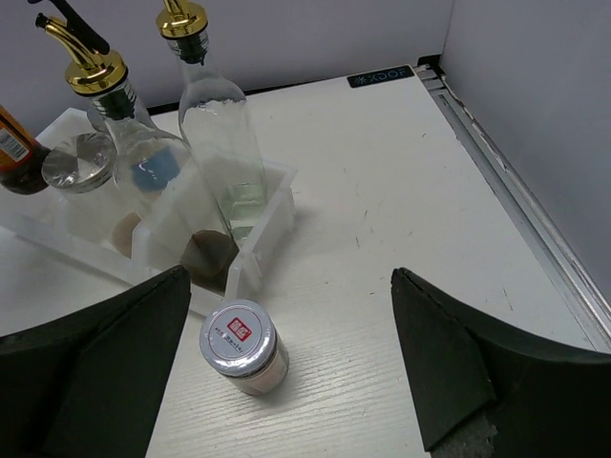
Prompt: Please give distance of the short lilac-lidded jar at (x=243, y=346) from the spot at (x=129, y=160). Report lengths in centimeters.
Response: roughly 16.7cm

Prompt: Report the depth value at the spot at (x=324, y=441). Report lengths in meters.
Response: Roughly 0.339m from the viewpoint.

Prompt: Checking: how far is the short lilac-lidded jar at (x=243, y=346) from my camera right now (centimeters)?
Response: It's roughly 29.7cm from the lens.

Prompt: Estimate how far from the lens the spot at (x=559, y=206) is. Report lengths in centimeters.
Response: Roughly 47.0cm.

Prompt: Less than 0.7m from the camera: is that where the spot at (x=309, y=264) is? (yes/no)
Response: Yes

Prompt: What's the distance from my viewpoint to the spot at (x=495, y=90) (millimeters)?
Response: Depth: 537mm.

